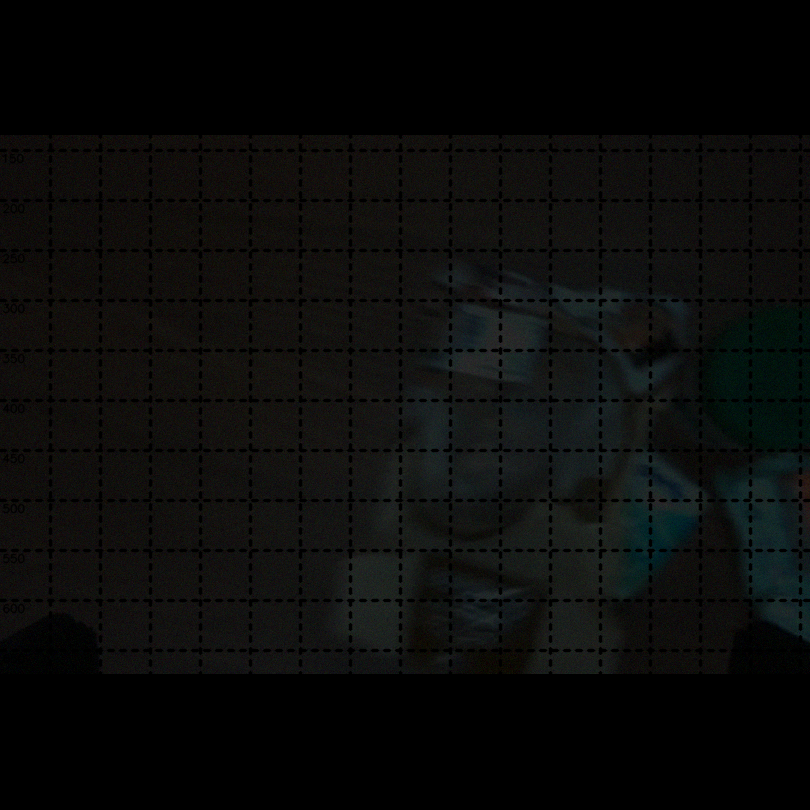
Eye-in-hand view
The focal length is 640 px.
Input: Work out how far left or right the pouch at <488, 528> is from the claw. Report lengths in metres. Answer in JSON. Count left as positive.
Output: {"left_m": -0.033}
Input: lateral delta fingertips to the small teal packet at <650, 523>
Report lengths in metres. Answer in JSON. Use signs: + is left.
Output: {"left_m": -0.117}
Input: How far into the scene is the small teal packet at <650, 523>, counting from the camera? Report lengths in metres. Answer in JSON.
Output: {"estimate_m": 0.336}
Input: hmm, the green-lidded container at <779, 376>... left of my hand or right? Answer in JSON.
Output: {"estimate": "right"}
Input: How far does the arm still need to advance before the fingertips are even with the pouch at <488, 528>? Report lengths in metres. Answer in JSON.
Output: {"estimate_m": 0.216}
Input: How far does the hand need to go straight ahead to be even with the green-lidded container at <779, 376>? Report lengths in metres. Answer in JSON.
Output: {"estimate_m": 0.193}
